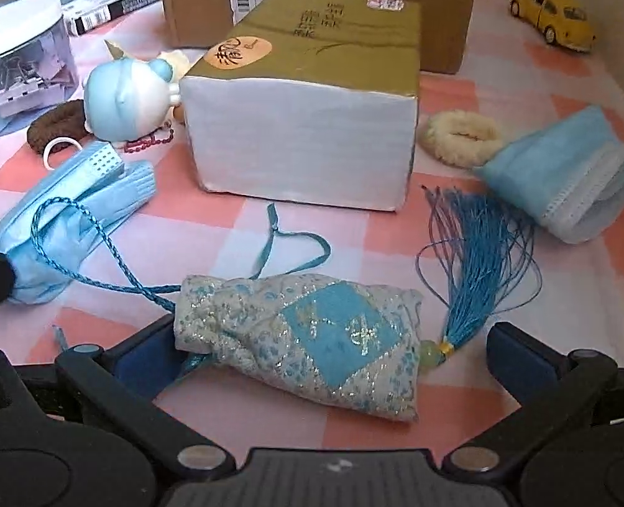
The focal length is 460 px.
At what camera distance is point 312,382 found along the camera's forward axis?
128mm

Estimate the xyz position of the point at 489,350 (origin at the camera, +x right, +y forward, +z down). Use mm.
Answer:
(54, 134, 31)

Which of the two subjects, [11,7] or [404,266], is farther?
[11,7]

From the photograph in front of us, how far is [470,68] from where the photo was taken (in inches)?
12.04

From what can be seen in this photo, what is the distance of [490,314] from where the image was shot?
0.162m

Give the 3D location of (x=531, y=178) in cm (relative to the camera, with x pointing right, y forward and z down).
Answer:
(9.4, 18.1, -3.1)

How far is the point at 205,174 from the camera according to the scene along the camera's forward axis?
0.204 m

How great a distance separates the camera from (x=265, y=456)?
60mm

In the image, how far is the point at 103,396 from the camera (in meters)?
0.073

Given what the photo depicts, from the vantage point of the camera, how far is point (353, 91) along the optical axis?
0.161 metres

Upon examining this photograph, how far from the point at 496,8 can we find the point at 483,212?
353 mm

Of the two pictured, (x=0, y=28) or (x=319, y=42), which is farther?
(x=0, y=28)

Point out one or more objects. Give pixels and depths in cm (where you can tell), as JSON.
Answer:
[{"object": "blue brocade sachet", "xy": [316, 338], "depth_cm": 12.9}, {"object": "cream hair tie", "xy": [458, 136]}, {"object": "tissue pack", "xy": [312, 102], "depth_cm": 16.7}]

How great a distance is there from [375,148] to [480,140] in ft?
0.289

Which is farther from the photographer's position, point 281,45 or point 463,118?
point 463,118

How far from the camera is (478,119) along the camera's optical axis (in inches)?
9.14

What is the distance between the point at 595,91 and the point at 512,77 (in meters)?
0.073

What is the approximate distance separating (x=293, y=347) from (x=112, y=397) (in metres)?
0.063
